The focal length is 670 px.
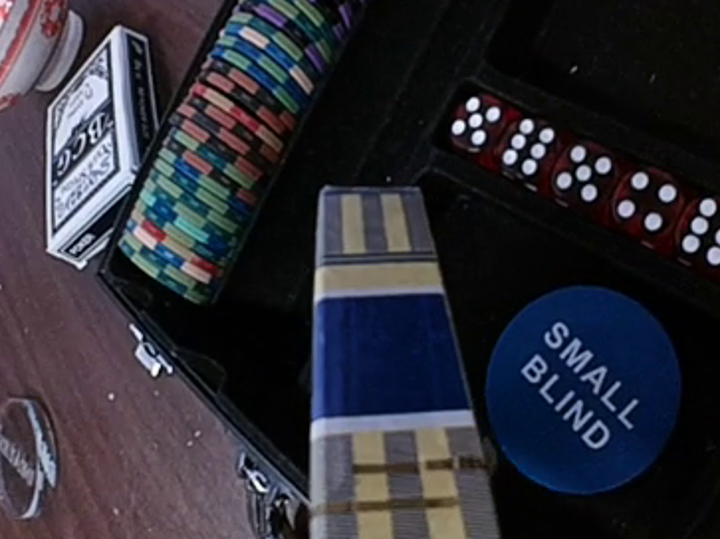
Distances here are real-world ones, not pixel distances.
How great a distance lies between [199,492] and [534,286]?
0.14m

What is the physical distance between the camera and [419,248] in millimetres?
102

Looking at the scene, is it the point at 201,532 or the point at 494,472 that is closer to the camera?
the point at 494,472

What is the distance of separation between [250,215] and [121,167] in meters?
0.08

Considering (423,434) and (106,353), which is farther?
(106,353)

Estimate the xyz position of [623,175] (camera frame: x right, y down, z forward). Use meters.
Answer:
(0.057, -0.020, 0.138)

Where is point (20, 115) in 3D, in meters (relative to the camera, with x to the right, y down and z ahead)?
(-0.213, -0.093, 0.377)

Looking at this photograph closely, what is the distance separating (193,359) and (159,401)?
0.07 m

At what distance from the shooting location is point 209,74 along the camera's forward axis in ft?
0.62

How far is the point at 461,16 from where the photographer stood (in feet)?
0.62

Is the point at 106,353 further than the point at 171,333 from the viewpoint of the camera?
Yes

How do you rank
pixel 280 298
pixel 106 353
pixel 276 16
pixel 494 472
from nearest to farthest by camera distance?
1. pixel 494 472
2. pixel 276 16
3. pixel 280 298
4. pixel 106 353

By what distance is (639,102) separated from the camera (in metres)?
0.15

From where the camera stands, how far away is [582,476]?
140mm

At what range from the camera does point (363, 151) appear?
0.20 meters

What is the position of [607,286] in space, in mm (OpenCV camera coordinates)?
(57, 4, 149)

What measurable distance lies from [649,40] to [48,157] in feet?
0.87

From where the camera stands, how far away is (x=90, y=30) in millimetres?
341

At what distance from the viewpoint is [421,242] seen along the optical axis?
10.4cm

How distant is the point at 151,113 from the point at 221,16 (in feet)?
0.24

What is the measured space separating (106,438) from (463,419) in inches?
9.15

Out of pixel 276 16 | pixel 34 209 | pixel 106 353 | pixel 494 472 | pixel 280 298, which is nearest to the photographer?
pixel 494 472

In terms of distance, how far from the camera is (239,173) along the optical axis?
7.55 inches
